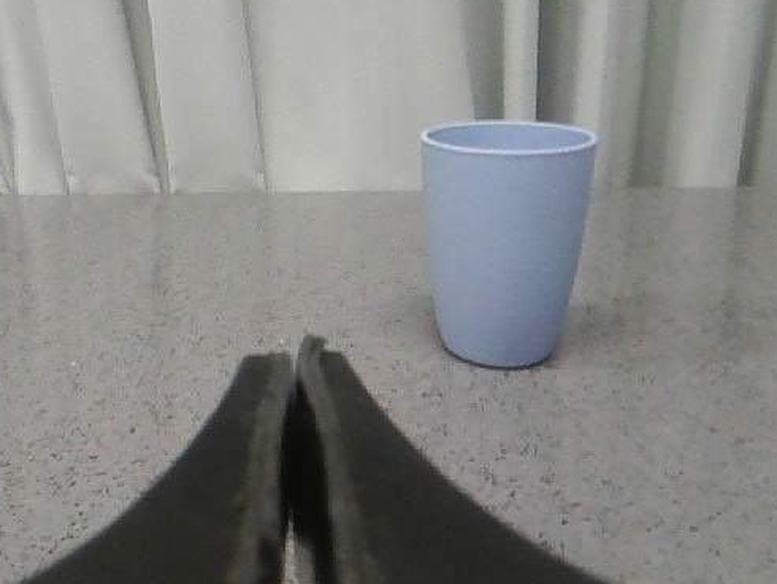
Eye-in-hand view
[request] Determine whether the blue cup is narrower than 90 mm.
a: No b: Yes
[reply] b
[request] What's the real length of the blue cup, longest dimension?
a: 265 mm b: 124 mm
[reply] b
